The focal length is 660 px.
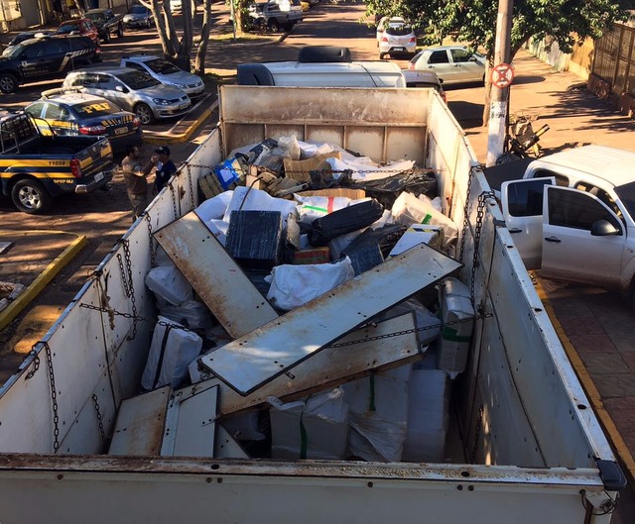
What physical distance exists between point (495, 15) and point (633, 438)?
11166mm

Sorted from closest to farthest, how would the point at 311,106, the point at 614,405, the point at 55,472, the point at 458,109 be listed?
the point at 55,472 < the point at 614,405 < the point at 311,106 < the point at 458,109

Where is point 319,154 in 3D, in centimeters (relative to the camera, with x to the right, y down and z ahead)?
(4, -172, 1054)

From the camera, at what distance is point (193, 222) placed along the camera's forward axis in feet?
22.1

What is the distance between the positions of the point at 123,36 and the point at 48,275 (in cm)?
3320

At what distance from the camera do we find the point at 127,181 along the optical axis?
33.8ft

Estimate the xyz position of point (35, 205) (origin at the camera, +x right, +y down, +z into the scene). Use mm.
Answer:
(-5196, -1041, 12227)

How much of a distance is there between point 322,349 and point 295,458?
2.90 feet

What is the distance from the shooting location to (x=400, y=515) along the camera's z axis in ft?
9.63

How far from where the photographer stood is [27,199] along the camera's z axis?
12.2 metres

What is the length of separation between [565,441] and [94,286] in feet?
11.0

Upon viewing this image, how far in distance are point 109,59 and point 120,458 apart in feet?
99.1

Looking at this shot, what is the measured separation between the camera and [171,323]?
580 cm

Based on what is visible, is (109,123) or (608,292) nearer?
(608,292)

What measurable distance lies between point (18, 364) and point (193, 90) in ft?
49.5

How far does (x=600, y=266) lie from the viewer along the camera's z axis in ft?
27.1

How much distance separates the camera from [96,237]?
1130 centimetres

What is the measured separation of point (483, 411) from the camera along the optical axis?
16.2 ft

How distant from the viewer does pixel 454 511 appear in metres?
2.91

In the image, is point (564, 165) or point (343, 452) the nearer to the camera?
point (343, 452)

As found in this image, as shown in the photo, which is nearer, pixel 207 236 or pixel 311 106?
pixel 207 236

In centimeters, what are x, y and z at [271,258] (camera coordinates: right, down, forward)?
(-47, -4, 673)

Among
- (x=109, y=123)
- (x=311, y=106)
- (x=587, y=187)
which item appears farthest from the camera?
(x=109, y=123)
